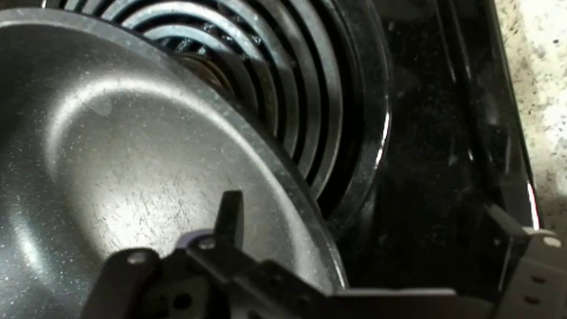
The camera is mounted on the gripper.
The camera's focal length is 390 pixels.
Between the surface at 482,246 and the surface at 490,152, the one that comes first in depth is the surface at 482,246.
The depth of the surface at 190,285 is 111 millimetres.
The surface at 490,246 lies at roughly 137 millimetres from the camera.
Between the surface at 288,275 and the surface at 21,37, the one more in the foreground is the surface at 288,275.
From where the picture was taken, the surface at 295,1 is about 200 millimetres away.
